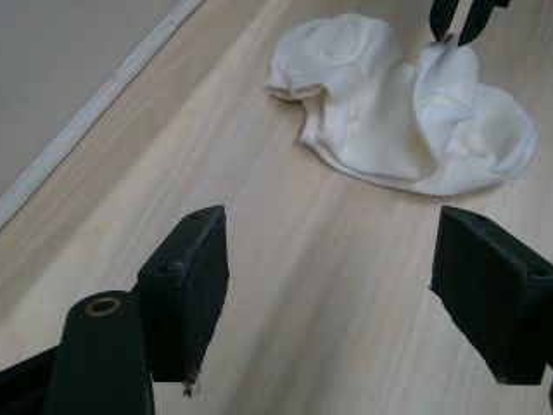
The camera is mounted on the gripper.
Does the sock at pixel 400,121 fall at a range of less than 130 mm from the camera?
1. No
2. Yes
1. No
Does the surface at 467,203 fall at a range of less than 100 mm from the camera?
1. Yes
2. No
2. No
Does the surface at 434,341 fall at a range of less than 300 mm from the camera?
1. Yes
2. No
1. Yes
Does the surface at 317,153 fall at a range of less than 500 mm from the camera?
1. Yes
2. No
1. Yes
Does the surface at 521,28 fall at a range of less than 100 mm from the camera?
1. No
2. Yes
1. No
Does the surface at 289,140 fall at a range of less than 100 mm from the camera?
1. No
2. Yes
1. No
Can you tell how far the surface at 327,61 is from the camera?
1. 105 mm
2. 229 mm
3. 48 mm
2. 229 mm
